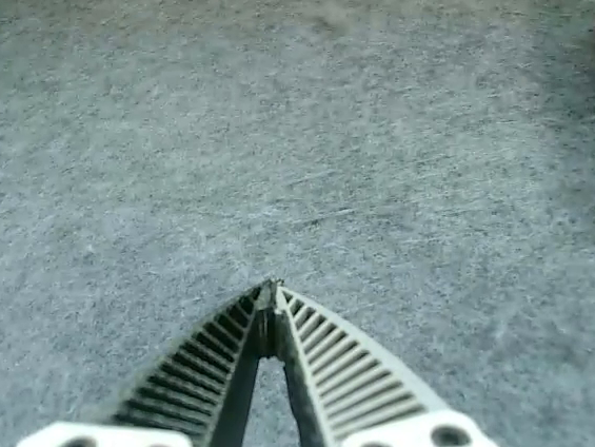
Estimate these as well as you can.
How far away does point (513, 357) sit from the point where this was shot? 6.8 in
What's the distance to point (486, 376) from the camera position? 6.7 in
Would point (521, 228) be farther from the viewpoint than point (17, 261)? no
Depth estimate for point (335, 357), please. 4.0 in
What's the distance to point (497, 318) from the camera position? 7.1 in
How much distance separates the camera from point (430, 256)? 7.8 in
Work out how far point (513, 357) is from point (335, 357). 4.0 in
